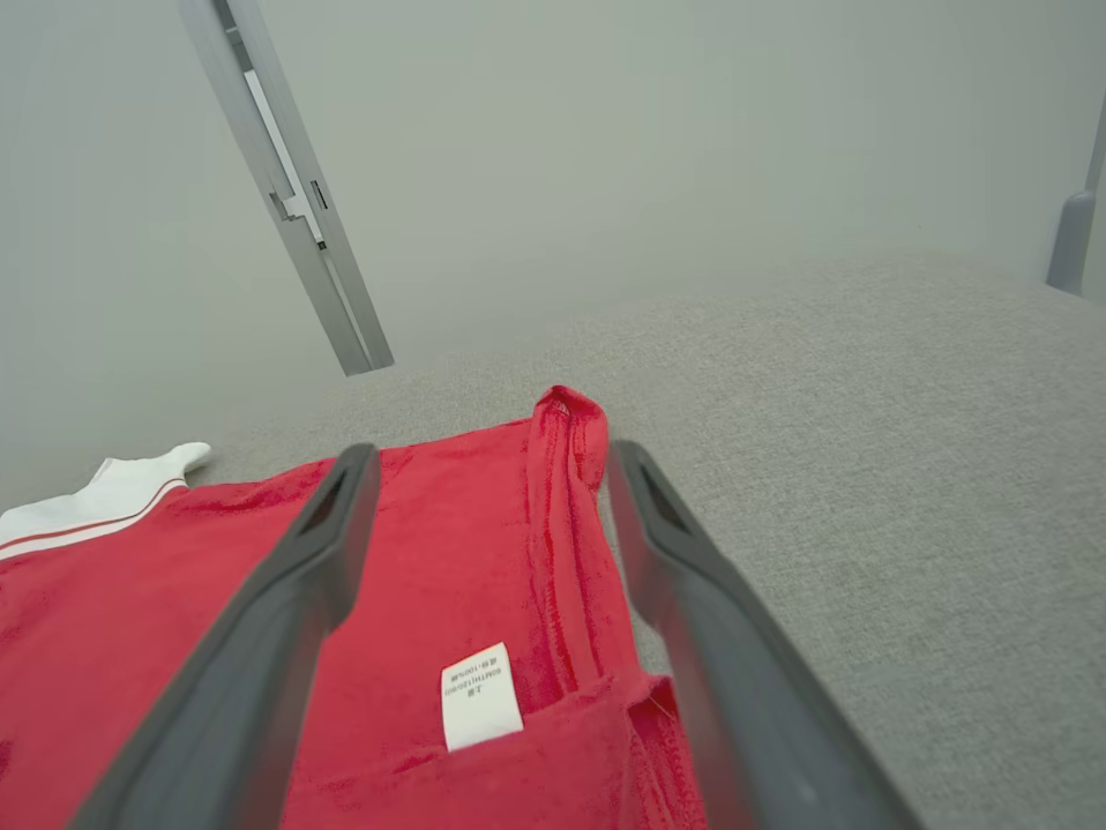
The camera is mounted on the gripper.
Would a 0.06 m slot accommodate the small white label at pixel column 479, row 713 widthwise? Reply YES or NO.
YES.
Nearer to camera: the garment at pixel column 43, row 653, or the small white label at pixel column 479, row 713?
The small white label.
